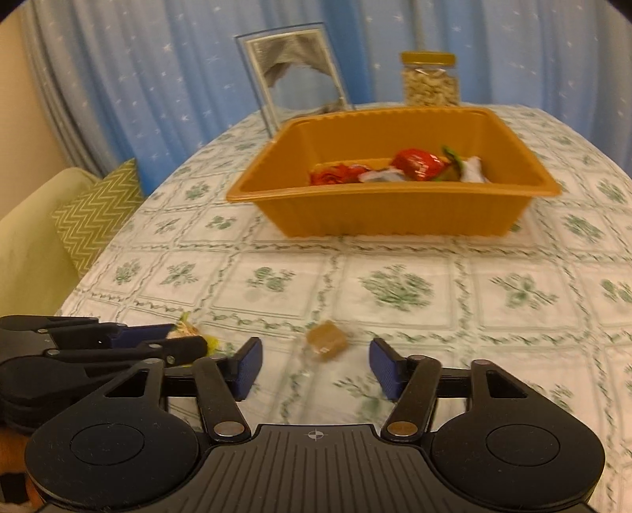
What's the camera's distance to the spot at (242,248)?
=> 11.3 inches.
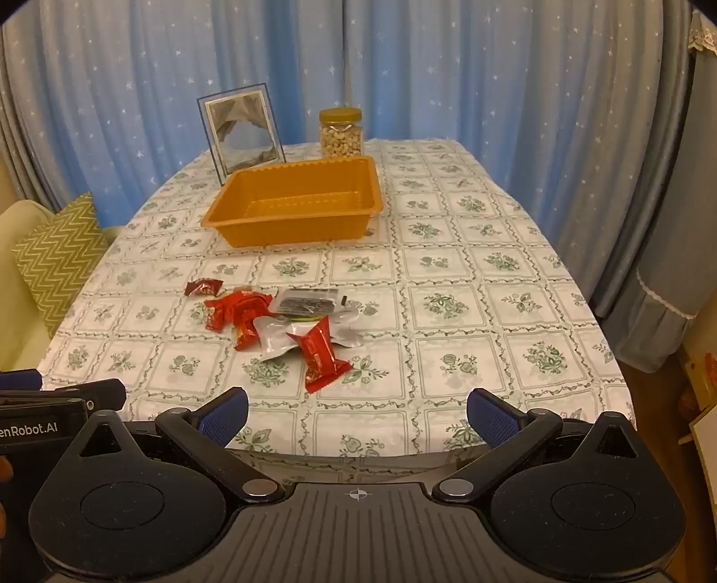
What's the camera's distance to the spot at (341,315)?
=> 14.7 inches.
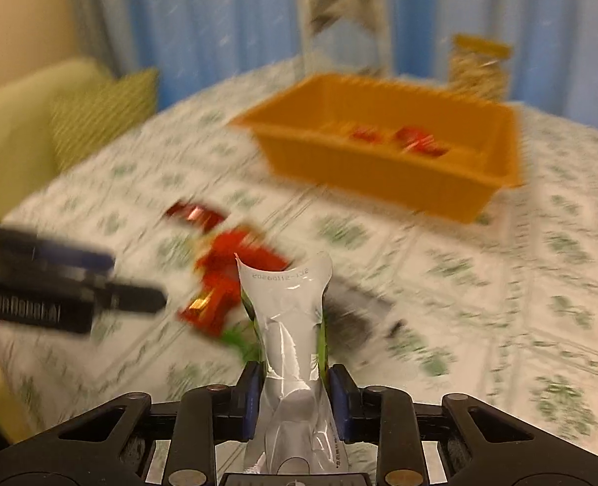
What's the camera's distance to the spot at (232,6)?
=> 35.4 inches.
